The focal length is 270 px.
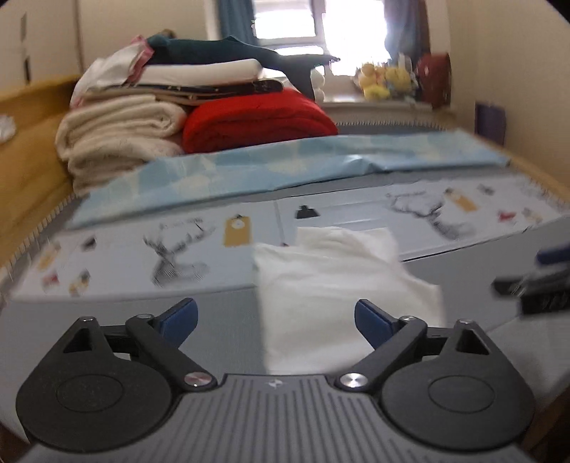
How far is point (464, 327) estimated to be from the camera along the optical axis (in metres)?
0.08

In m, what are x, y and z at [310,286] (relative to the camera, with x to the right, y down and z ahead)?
(0.047, 0.069, 0.372)

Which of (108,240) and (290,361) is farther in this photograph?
(108,240)

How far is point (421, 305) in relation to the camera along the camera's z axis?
1.074 feet

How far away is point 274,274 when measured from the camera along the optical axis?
0.40 metres

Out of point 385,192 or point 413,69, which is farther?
point 413,69

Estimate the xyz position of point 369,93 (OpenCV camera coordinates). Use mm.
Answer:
(531, -837, 1305)

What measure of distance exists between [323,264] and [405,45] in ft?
6.70

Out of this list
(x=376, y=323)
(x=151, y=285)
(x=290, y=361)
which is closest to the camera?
(x=376, y=323)

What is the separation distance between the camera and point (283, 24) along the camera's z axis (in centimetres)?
169.5

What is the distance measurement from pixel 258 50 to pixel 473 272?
3.565ft

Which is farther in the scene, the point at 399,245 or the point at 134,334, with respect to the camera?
the point at 399,245

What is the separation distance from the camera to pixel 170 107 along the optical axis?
856mm

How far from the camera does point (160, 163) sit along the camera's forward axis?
84.6cm

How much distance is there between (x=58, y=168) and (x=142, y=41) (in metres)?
0.66

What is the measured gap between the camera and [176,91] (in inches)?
33.77

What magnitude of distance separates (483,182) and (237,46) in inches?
42.76

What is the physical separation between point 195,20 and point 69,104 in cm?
77.4

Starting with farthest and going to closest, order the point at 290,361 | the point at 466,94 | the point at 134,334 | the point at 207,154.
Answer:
the point at 466,94
the point at 207,154
the point at 290,361
the point at 134,334

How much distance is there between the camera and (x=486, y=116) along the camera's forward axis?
1.05m

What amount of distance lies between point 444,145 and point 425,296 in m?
0.94

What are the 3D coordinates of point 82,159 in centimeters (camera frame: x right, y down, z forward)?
(-80.7, -32.8, 84.1)

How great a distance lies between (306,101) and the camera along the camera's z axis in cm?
92.2
